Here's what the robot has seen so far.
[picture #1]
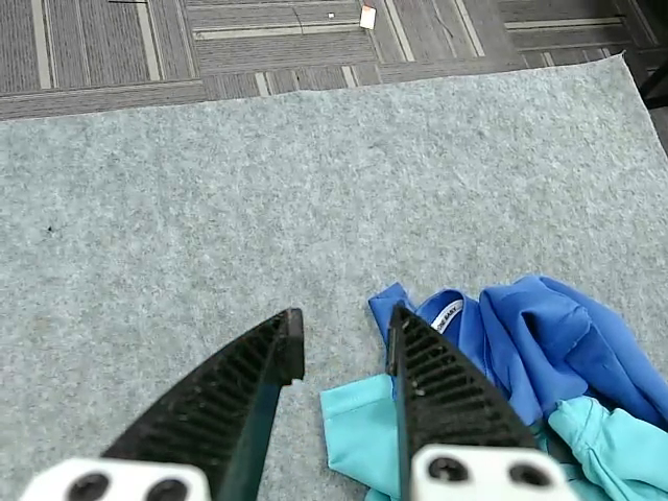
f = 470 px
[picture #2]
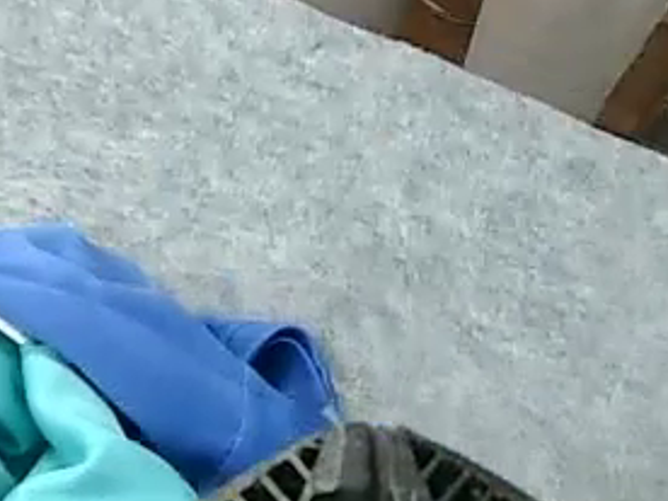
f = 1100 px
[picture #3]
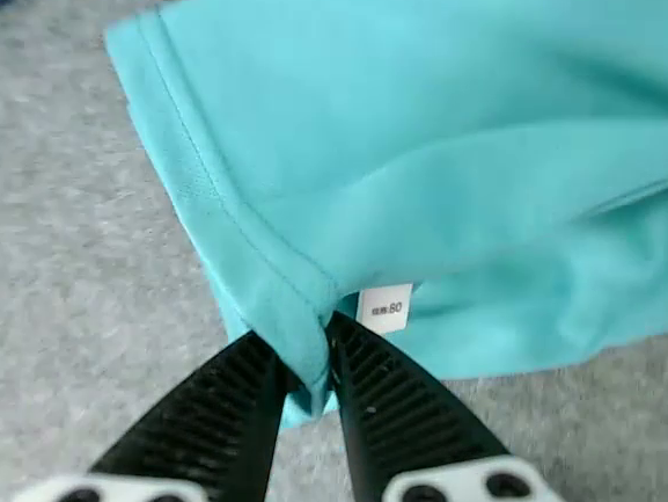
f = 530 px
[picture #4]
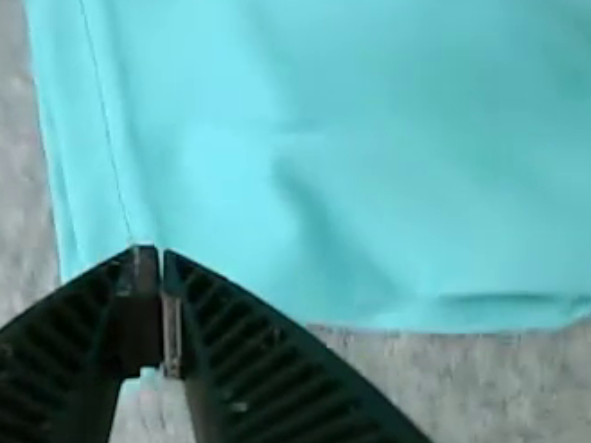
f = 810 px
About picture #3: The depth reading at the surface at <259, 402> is 10 cm.
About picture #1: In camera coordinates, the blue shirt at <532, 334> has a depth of 26 cm.
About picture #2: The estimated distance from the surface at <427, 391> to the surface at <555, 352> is 4 cm.
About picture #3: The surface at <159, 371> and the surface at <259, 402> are 13 cm apart.
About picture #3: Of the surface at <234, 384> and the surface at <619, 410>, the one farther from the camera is the surface at <619, 410>.
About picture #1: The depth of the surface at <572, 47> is 126 cm.
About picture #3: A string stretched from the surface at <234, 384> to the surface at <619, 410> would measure 17 cm.
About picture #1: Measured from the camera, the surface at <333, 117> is 33 cm away.
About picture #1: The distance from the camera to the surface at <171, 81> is 101 cm.
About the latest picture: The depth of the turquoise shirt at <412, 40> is 20 cm.
